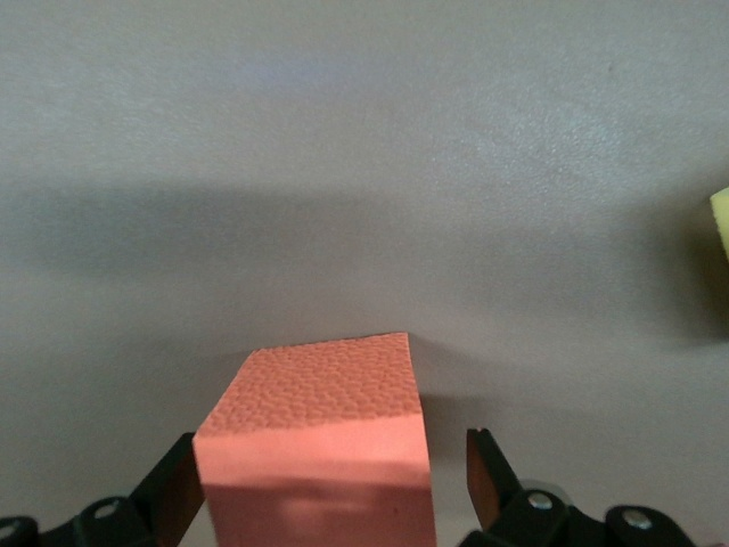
Could you check which is nearer to the camera, the orange block located at (320,440) or the spot at (130,115)?
[A] the spot at (130,115)
[B] the orange block located at (320,440)
[B]
Need depth of the spot at (518,192) from the camera.
[A] 8 cm
[B] 29 cm
[C] 15 cm
[C]
is the spot at (168,43) closer than 20 cm to the camera
[A] No
[B] Yes
[B]
